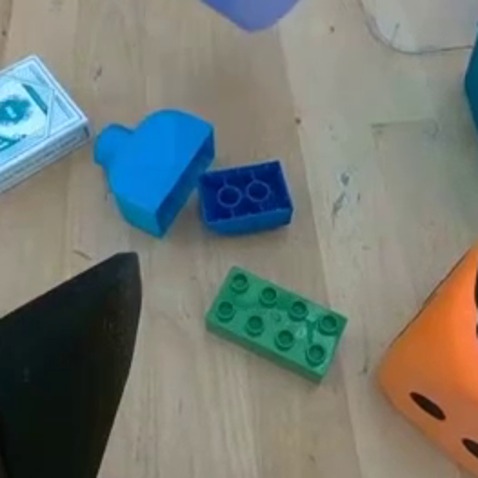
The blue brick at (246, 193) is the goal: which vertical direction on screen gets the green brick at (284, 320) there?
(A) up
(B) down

A

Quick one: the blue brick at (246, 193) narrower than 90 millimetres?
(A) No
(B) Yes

B

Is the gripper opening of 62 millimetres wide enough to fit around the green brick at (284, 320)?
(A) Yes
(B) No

A

